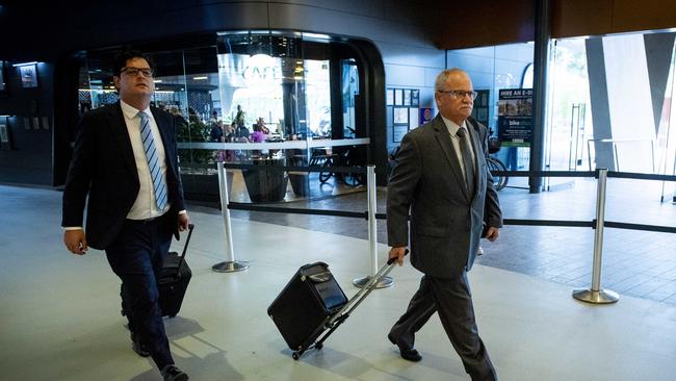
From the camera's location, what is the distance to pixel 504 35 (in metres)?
9.48

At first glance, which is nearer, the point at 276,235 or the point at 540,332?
the point at 540,332

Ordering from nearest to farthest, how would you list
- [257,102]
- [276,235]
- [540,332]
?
[540,332], [276,235], [257,102]

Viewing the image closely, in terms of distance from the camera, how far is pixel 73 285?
4430 mm

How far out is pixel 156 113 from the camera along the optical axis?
2760 mm

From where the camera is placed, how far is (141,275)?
2.52 m

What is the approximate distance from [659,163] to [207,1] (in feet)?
28.7

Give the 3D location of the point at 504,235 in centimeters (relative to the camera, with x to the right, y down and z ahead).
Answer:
(203, 55, 590)

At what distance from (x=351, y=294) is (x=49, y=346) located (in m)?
2.19

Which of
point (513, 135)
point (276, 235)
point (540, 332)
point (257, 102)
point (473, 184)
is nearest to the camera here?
point (473, 184)

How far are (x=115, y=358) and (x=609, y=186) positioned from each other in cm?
945

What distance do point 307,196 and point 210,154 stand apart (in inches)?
74.2

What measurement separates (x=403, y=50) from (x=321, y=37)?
6.61 feet

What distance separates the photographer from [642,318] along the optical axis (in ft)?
11.1

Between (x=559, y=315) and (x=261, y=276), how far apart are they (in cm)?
253

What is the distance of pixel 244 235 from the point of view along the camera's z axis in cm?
620

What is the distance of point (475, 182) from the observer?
231cm

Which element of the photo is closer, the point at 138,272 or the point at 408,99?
the point at 138,272

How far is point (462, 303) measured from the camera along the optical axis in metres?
2.32

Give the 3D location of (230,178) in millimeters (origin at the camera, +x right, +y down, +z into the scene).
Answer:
(-1919, -213, 8648)

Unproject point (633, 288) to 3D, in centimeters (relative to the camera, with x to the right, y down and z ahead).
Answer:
(244, 81, 400)

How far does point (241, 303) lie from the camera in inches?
153

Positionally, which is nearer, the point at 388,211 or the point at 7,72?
the point at 388,211
